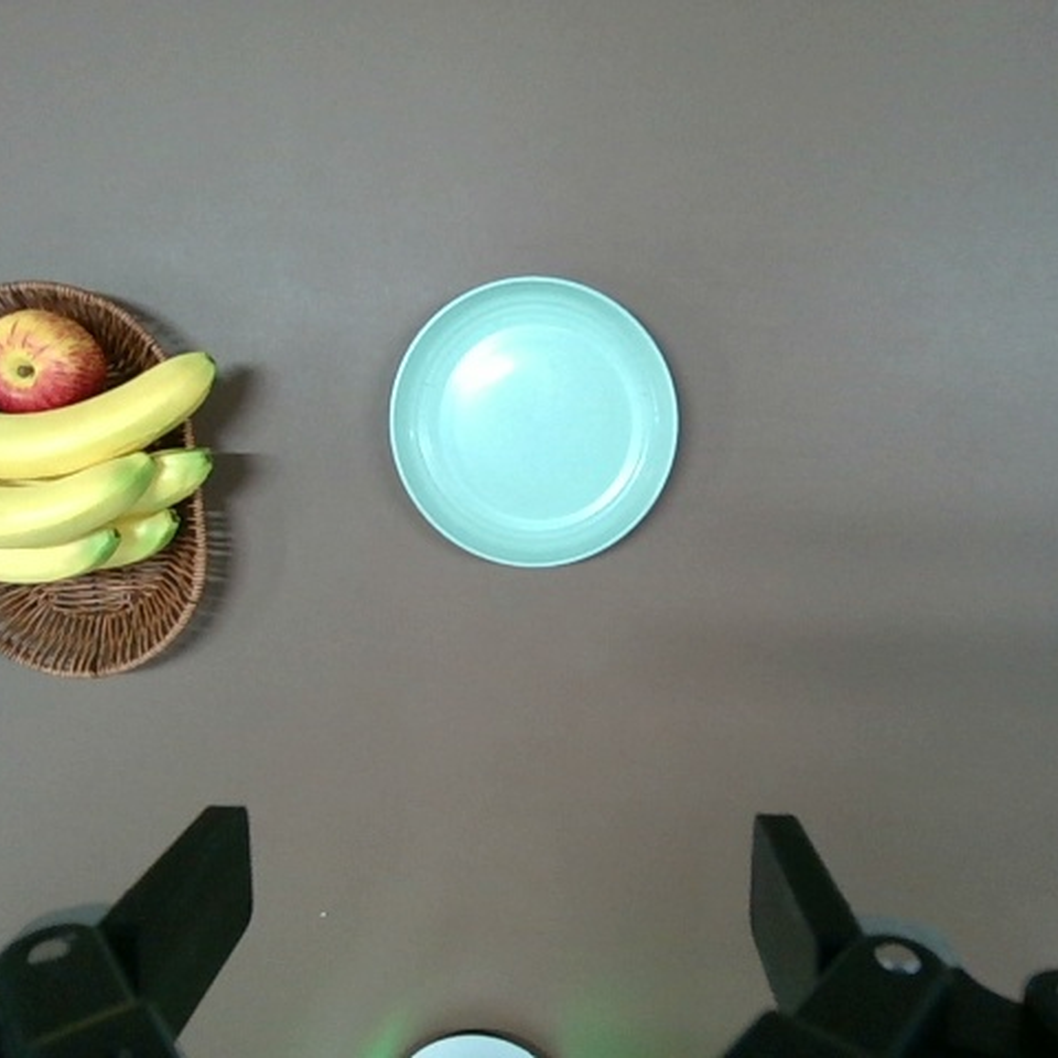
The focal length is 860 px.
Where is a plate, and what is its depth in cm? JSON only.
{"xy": [532, 391], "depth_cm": 60.6}
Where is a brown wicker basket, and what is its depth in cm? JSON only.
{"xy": [100, 622], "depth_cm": 63.7}
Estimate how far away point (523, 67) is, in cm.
57.2
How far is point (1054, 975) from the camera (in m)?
0.10
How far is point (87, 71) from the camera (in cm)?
58.1
